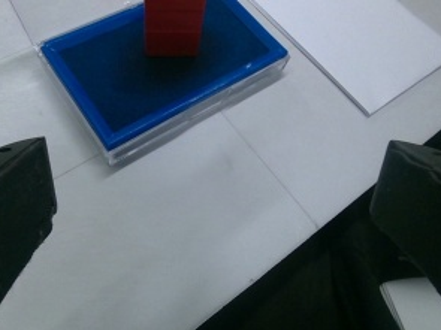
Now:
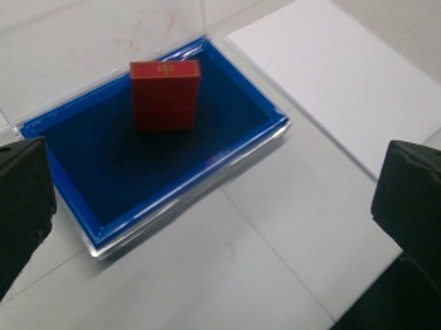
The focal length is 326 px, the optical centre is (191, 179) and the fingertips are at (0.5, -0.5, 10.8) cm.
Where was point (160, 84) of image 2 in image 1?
[170, 4]
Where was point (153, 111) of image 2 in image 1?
[162, 32]
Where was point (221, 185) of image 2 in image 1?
[223, 110]
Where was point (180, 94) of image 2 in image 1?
[187, 14]
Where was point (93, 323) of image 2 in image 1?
[103, 215]
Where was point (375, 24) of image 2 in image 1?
out of view
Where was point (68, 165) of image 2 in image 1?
[83, 80]
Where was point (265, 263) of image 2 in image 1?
[259, 177]
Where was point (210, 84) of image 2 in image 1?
[216, 18]
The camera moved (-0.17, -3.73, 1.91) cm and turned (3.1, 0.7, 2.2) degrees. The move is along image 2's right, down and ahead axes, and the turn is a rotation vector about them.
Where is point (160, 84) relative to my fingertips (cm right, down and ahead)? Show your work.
Match in image 1: (170, 4)
Lens distortion: small
With the camera's turn undone = (170, 4) rotated by (-3.1, -0.7, -2.2) degrees = (160, 27)
Shift in y = 27 − 84 = -57 px
Pixels from centre = 27 − 179 = -152 px
Depth = (focal length × move down − pixels from centre × move ahead) ÷ shift = (326 × (-3.73) − (-152) × 1.91) ÷ (-57) = (-1215.98 − (-290.32)) ÷ (-57) = -925.66 ÷ (-57) = 16.2 cm
Right of the camera = (x − centre x) × depth ÷ focal length = (160 − 191) × 16.2 ÷ 326 = -1.5 cm
Down from the camera = (y − centre y) × depth ÷ focal length = (84 − 179) × 16.2 ÷ 326 = -4.7 cm
From the fingertips = (right, down, depth) − fingertips = (-1.5, -4.7, 16.2) − (0.5, -0.5, 10.8) = (-2.0, -4.2, 5.4) cm
Would closing now pinch that exact spot? no
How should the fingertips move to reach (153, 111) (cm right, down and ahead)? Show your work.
Match in image 1: (162, 32)
Lens distortion: small
With the camera's turn undone = (162, 32) rotated by (-3.1, -0.7, -2.2) degrees = (154, 54)
Shift in y = 54 − 111 = -57 px
Pixels from centre = 54 − 179 = -125 px
Depth = (focal length × move down − pixels from centre × move ahead) ÷ shift = (326 × (-3.73) − (-125) × 1.91) ÷ (-57) = (-1215.98 − (-238.75)) ÷ (-57) = -977.23 ÷ (-57) = 17.1 cm
Right of the camera = (x − centre x) × depth ÷ focal length = (153 − 191) × 17.1 ÷ 326 = -2.0 cm
Down from the camera = (y − centre y) × depth ÷ focal length = (111 − 179) × 17.1 ÷ 326 = -3.6 cm
From the fingertips = (right, down, depth) − fingertips = (-2.0, -3.6, 17.1) − (0.5, -0.5, 10.8) = (-2.5, -3.1, 6.3) cm
Would closing now pinch that exact spot? no
